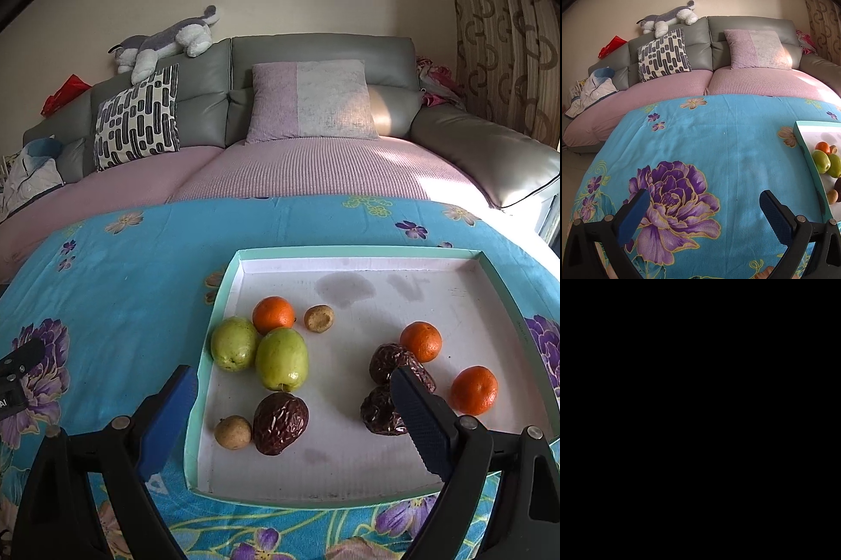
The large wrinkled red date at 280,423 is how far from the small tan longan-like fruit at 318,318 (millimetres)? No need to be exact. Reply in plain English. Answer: I get 95 mm.
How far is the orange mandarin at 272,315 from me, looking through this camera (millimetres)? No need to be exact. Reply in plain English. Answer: Its depth is about 209 mm.
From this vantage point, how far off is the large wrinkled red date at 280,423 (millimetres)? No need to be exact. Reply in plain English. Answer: 147 mm.
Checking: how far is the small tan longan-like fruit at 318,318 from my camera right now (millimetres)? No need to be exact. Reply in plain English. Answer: Roughly 215 mm.
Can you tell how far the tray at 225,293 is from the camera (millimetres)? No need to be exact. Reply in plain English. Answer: Depth: 243 mm.
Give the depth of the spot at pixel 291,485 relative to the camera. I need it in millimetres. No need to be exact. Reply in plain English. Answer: I'd say 137 mm.
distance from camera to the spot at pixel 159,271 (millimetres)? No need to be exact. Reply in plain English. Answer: Around 317 mm.
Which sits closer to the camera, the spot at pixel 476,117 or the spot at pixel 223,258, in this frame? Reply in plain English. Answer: The spot at pixel 223,258 sits closer.
